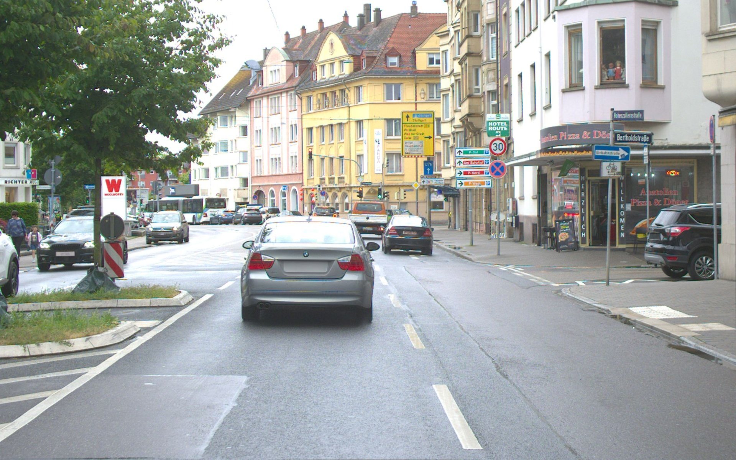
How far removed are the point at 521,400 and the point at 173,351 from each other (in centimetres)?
452

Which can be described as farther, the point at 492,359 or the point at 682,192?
the point at 682,192

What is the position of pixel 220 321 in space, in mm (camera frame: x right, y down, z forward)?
(-1923, 1262, 17434)

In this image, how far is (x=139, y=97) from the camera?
781 inches

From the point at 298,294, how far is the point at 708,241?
14776 mm

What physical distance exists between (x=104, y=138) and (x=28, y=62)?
6.33 meters

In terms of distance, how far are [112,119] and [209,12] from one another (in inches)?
106

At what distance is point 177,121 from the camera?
19869 mm

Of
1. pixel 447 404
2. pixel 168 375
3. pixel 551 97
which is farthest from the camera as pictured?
pixel 551 97

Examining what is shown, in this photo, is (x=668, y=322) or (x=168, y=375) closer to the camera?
(x=168, y=375)

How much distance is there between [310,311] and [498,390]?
5.81 m

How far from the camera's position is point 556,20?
158ft

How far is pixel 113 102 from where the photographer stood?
2034 centimetres

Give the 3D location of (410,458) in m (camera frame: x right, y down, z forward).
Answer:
(0.27, 1.42, 8.03)

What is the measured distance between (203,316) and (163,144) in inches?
182

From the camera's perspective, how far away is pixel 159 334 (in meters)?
15.4

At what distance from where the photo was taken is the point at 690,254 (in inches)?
1115

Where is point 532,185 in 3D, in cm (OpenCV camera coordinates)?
(714, -169, 5618)

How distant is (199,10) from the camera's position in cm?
2088

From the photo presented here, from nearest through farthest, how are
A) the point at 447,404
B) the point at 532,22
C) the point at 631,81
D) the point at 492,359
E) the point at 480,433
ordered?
the point at 480,433 < the point at 447,404 < the point at 492,359 < the point at 631,81 < the point at 532,22

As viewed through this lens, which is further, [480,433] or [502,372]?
[502,372]

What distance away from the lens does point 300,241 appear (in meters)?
16.9

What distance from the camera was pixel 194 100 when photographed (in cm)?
2010
